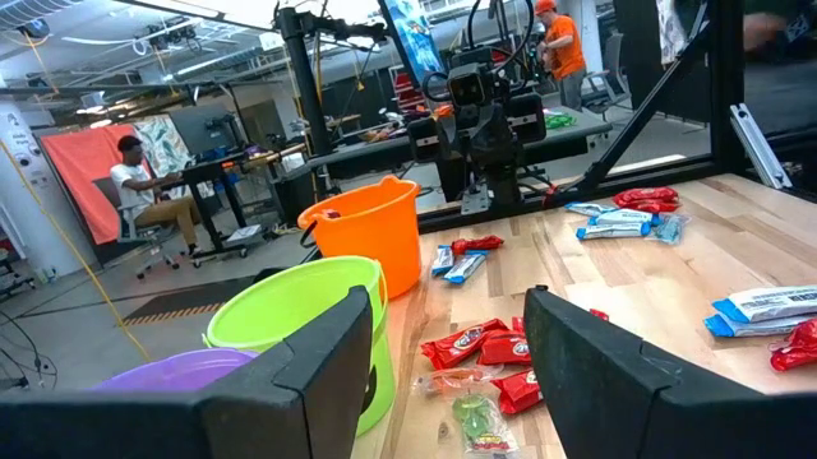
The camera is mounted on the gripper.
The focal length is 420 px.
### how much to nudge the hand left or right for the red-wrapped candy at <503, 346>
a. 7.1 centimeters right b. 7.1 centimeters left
a.

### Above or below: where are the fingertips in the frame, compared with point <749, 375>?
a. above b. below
a.

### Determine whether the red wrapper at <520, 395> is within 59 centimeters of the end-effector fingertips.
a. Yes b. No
a.

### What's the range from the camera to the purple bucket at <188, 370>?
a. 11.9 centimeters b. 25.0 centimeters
b.

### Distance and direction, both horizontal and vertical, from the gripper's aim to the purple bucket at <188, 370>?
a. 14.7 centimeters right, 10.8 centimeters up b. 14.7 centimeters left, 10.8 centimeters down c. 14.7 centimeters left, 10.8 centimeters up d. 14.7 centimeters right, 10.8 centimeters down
b.

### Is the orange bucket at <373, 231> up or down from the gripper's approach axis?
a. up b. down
b.

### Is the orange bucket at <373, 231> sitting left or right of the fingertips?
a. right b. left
b.

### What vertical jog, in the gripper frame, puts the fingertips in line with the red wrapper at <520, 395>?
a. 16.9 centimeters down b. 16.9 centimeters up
a.

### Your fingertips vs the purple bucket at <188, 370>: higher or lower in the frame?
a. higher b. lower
a.

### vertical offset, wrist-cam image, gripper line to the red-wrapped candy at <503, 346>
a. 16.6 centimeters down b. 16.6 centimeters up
a.

